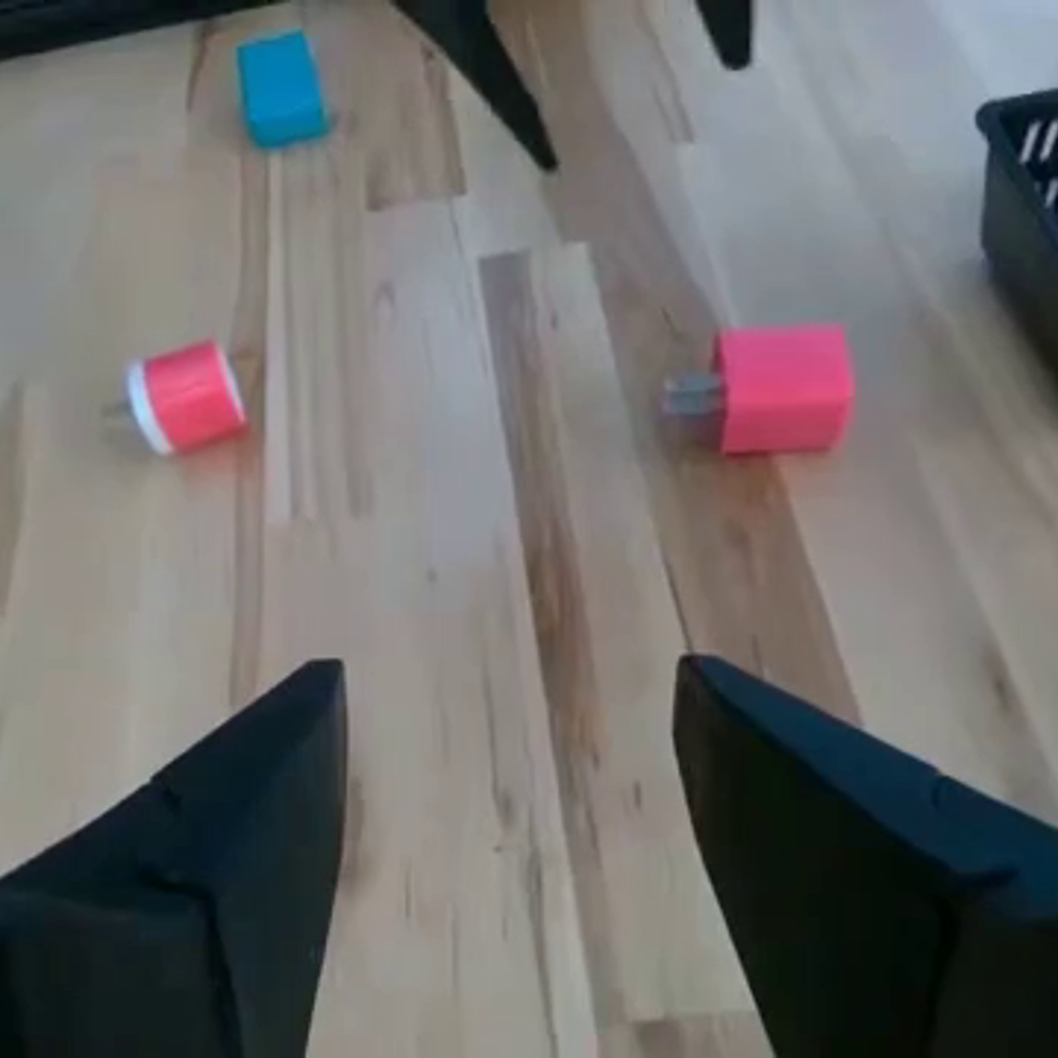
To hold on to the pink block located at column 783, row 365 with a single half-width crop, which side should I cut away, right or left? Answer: left
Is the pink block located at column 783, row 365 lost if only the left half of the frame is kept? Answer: yes
